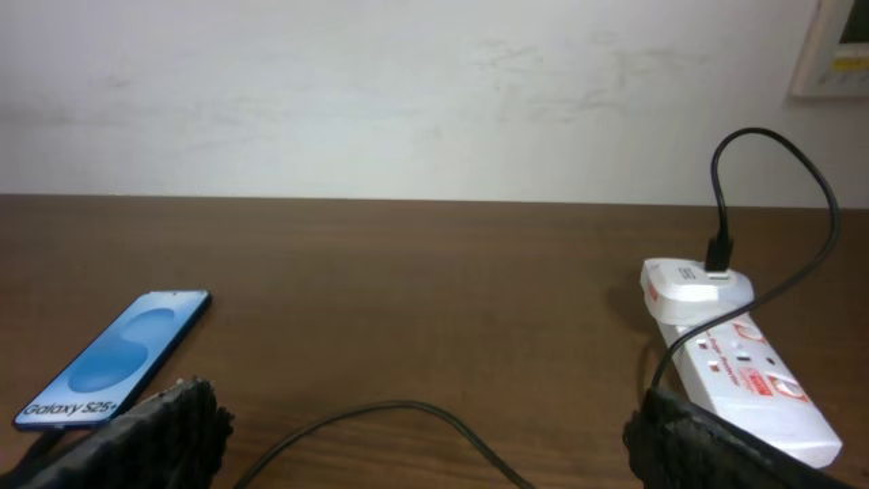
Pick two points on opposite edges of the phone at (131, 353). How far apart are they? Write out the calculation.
Physical span ≈ 15.5 cm
Opposite edges: (54, 428), (197, 291)
Span in pixels = √((197 - 54)² + (428 - 291)²) = 198 px
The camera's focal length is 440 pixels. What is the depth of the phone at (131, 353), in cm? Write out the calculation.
Depth = focal length · physical span / span in pixels = 440 · 15.5 / 198 = 34.4 cm
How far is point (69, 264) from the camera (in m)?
0.517
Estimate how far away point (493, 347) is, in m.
0.363
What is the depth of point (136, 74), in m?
0.606
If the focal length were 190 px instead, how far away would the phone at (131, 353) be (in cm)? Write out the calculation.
Depth = focal length · physical span / span in pixels = 190 · 15.5 / 198 = 14.9 cm
